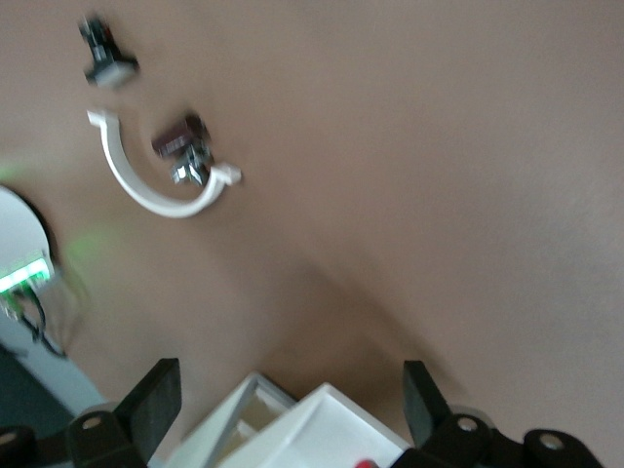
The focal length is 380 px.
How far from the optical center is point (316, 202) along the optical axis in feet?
1.409

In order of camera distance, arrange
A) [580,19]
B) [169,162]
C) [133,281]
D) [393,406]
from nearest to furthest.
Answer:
[580,19]
[169,162]
[393,406]
[133,281]

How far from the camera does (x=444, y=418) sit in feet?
0.373

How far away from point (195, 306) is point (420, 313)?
331mm

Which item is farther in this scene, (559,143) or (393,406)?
(393,406)

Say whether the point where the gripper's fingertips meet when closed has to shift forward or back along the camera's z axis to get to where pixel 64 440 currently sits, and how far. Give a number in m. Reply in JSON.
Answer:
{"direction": "back", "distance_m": 0.060}

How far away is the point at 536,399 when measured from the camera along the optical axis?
0.460 metres

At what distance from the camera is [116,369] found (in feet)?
2.376

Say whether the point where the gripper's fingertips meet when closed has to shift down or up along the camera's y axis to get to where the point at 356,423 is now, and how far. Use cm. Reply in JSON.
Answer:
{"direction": "down", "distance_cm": 11.6}

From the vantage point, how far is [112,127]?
1.498 ft

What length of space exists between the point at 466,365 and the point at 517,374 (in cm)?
5.8

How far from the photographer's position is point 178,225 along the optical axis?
0.509 metres

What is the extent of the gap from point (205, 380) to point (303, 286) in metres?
0.302

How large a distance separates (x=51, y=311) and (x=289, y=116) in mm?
622

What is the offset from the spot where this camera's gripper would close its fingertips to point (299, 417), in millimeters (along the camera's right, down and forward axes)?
(-4, 107, 191)

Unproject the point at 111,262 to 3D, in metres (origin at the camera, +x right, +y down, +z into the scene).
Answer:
(-0.317, 0.038, 0.586)

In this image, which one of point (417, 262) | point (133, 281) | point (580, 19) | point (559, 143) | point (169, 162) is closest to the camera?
point (580, 19)

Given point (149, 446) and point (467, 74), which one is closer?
point (149, 446)

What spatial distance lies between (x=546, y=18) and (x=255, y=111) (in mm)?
270

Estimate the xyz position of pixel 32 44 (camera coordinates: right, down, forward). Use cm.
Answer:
(-33.8, -23.2, 44.9)

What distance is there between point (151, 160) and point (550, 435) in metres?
0.485

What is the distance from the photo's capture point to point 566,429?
46.7 cm

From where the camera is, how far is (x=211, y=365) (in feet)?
2.059

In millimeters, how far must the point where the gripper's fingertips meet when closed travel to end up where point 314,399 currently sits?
212

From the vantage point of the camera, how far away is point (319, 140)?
15.59 inches

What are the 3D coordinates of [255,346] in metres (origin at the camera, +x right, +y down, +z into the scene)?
(-0.090, 0.164, 0.572)

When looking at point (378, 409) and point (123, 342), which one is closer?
point (378, 409)
